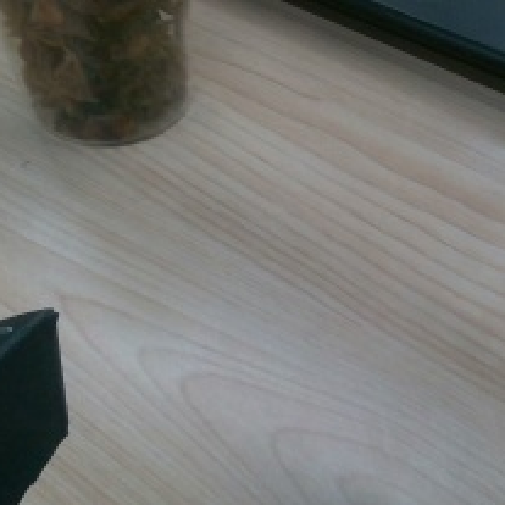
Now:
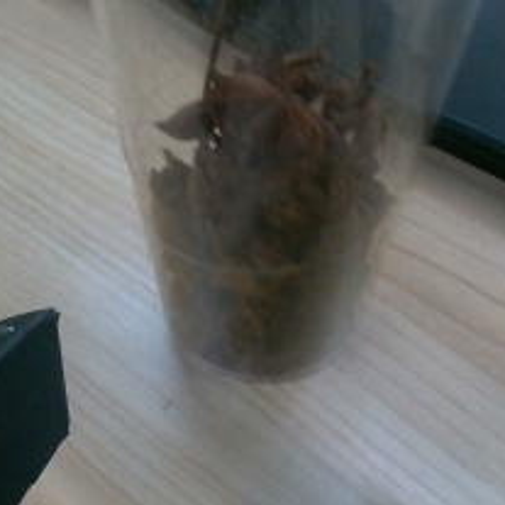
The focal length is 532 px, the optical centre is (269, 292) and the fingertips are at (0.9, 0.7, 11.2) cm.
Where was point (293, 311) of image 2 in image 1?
[129, 61]
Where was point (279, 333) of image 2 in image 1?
[114, 88]
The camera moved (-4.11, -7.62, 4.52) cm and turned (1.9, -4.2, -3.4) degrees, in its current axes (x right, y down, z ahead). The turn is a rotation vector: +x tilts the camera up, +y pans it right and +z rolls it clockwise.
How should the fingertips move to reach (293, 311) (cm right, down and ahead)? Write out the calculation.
Match in image 1: (129, 61)
Lens distortion: small
With the camera's turn undone = (129, 61) rotated by (-1.9, 4.2, 3.4) degrees = (185, 79)
Shift in y = 79 - 311 = -232 px
Pixels from centre = 79 - 292 = -213 px
Depth = (focal length * move down - pixels from centre * move ahead) / shift = (532 * (-7.62) - (-213) * 4.52) / (-232) = (-4053.84 - (-962.76)) / (-232) = -3091.08 / (-232) = 13.3 cm
Right of the camera = (x - centre x) * depth / focal length = (293 - 269) * 13.3 / 532 = 0.6 cm
Down from the camera = (y - centre y) * depth / focal length = (311 - 292) * 13.3 / 532 = 0.5 cm
From the fingertips = (right, down, depth) - fingertips = (0.6, 0.5, 13.3) - (0.9, 0.7, 11.2) = (-0.3, -0.2, 2.1) cm
Between the fingers? no
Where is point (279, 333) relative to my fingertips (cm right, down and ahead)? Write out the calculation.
Match in image 1: (114, 88)
Lens distortion: small
With the camera's turn undone = (114, 88) rotated by (-1.9, 4.2, 3.4) degrees = (168, 104)
Shift in y = 104 - 333 = -229 px
Pixels from centre = 104 - 292 = -188 px
Depth = (focal length * move down - pixels from centre * move ahead) / shift = (532 * (-7.62) - (-188) * 4.52) / (-229) = (-4053.84 - (-849.76)) / (-229) = -3204.08 / (-229) = 14.0 cm
Right of the camera = (x - centre x) * depth / focal length = (279 - 269) * 14.0 / 532 = 0.3 cm
Down from the camera = (y - centre y) * depth / focal length = (333 - 292) * 14.0 / 532 = 1.1 cm
From the fingertips = (right, down, depth) - fingertips = (0.3, 1.1, 14.0) - (0.9, 0.7, 11.2) = (-0.6, 0.4, 2.8) cm
Between the fingers? no
